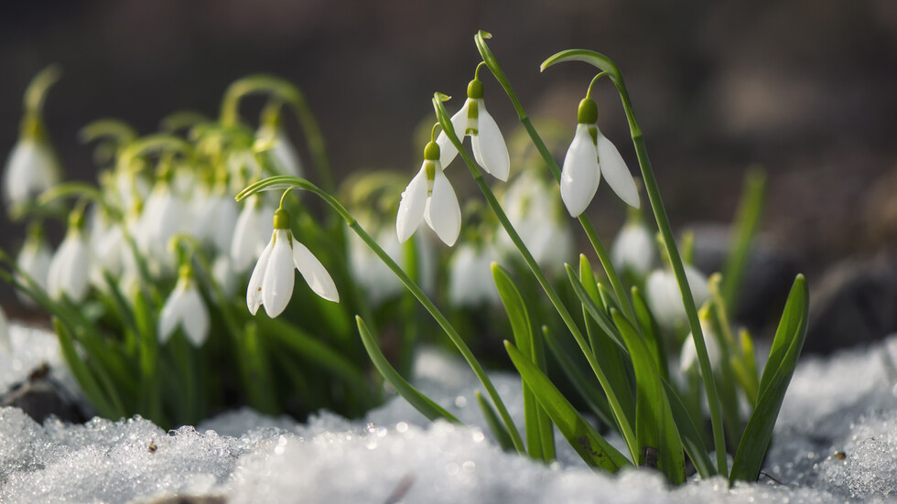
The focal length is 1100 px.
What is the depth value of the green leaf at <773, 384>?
approximately 0.272 m
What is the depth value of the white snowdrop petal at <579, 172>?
approximately 0.245 m
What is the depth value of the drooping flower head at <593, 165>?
approximately 0.247 m
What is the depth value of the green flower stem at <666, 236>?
approximately 0.262 m
